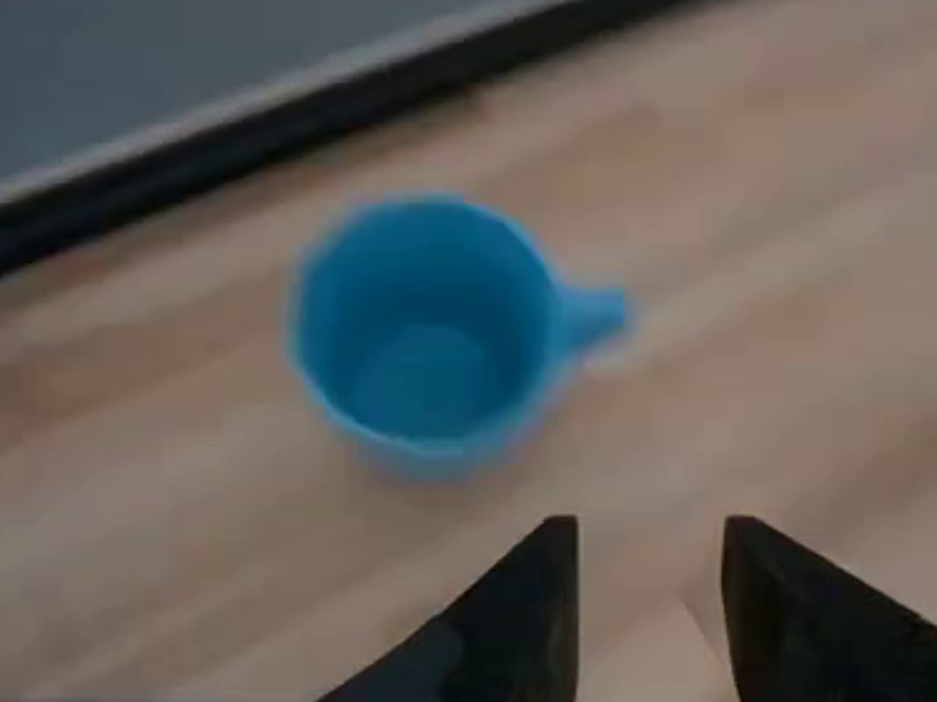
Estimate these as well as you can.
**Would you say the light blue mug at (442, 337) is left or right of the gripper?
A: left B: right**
A

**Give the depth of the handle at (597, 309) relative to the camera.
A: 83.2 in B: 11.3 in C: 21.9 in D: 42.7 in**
B

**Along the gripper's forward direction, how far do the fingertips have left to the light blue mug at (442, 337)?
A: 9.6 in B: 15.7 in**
A

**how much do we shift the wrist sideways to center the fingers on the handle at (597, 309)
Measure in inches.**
Left 0.3 in.

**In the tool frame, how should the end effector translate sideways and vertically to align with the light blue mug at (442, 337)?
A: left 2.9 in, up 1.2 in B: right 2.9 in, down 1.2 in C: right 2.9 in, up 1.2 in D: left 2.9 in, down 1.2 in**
D

